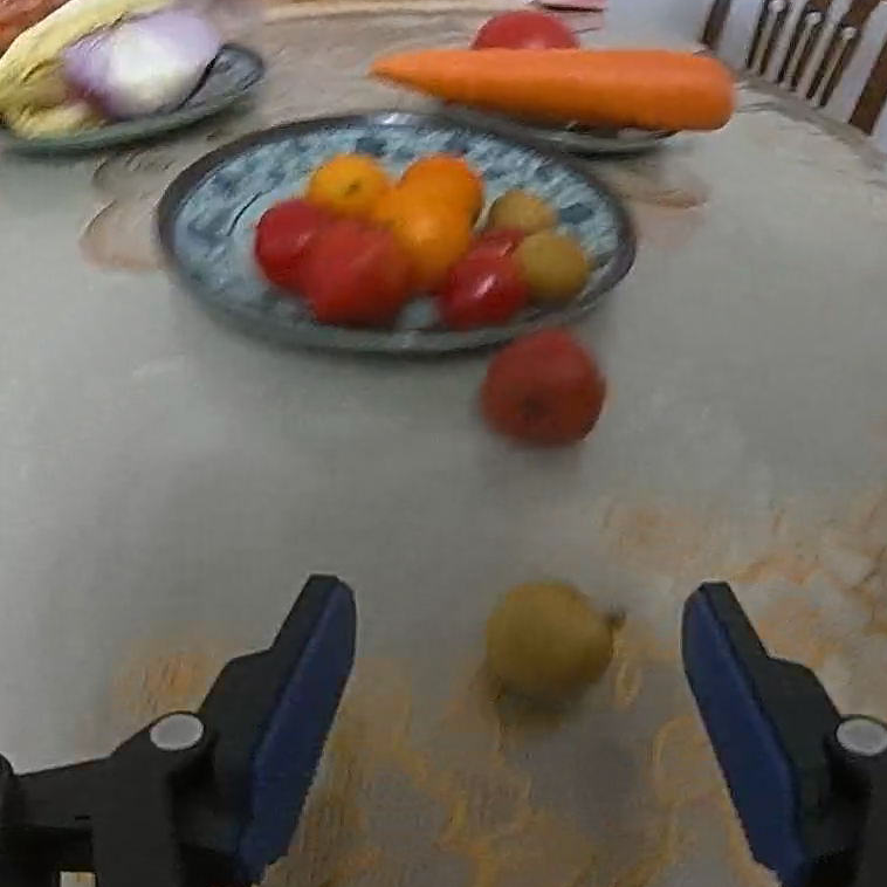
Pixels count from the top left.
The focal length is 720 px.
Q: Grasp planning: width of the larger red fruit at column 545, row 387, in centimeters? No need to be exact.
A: 3 centimeters
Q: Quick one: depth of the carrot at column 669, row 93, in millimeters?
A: 330 millimeters
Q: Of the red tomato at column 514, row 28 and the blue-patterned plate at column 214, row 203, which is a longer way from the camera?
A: The red tomato
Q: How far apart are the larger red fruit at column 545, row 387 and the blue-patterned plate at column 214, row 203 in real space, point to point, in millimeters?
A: 163 millimeters
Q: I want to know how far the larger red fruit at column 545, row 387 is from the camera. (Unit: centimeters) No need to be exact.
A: 18 centimeters
